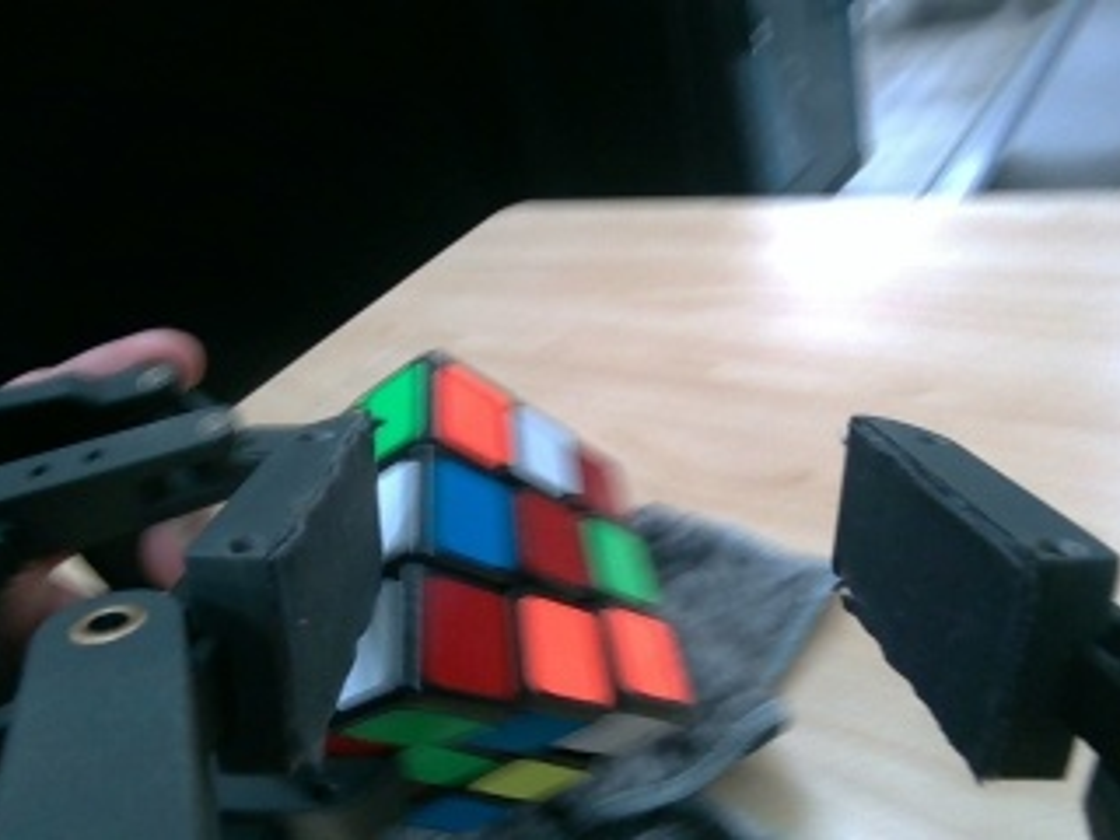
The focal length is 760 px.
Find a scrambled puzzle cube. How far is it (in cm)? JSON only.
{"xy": [519, 677], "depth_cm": 11.4}
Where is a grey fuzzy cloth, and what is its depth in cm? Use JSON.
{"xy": [747, 593], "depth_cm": 25.7}
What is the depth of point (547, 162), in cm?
147.8
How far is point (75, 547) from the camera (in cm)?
15.4
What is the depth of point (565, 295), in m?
0.49
